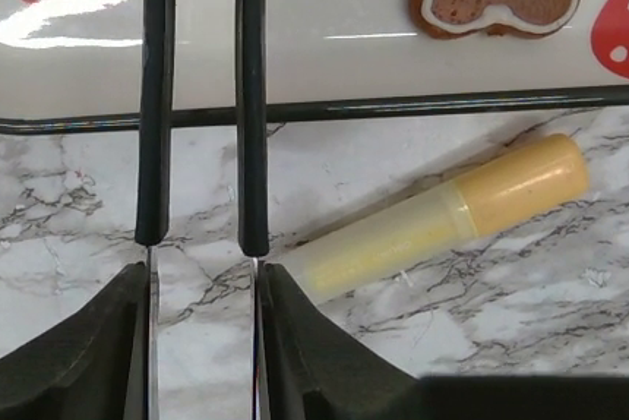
lateral correction for the tray at (417, 110):
Right 0.065 meters
measured depth of the tray at (417, 110):
0.180 meters
